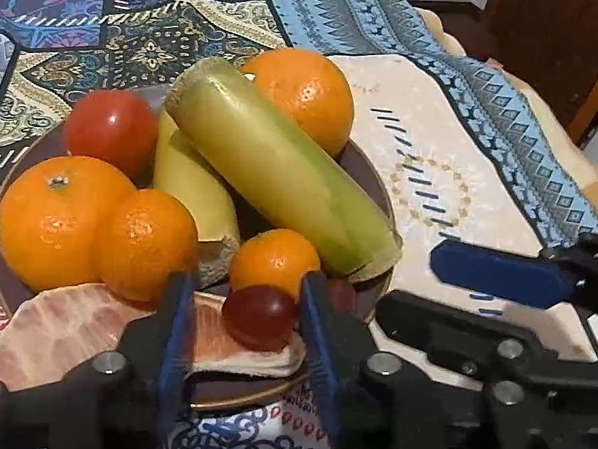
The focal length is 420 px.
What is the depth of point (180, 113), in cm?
16.9
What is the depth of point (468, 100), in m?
0.295
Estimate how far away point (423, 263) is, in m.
0.202
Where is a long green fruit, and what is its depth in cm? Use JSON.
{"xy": [260, 152], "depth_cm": 16.2}
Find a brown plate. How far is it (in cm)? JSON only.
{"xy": [212, 394], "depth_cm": 12.7}
